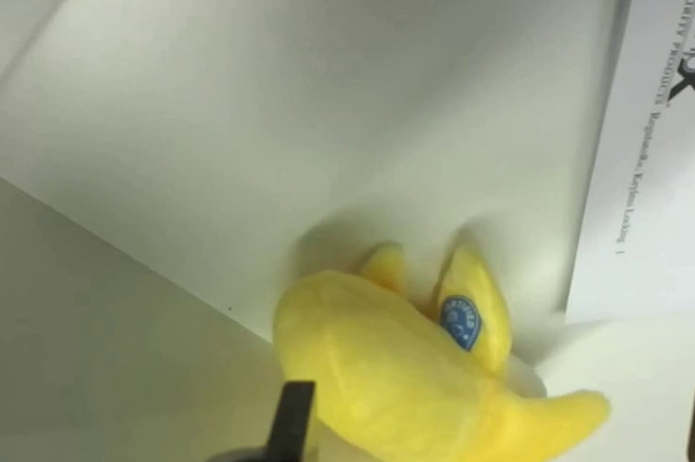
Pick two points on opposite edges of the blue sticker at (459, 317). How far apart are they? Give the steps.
True size: about 1.6 cm
Opposite edges: (444, 301), (477, 335)
Apparent size = sqrt((477 - 444)^2 + (335 - 301)^2) = 47 px
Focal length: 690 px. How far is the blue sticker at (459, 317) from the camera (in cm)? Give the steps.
Depth = focal length * true size / apparent size = 690 * 1.6 / 47 = 23.5 cm
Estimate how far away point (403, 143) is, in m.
0.216
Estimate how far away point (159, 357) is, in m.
0.224
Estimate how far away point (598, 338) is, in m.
0.283
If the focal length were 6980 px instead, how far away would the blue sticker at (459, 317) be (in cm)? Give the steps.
Depth = focal length * true size / apparent size = 6980 * 1.6 / 47 = 237.6 cm
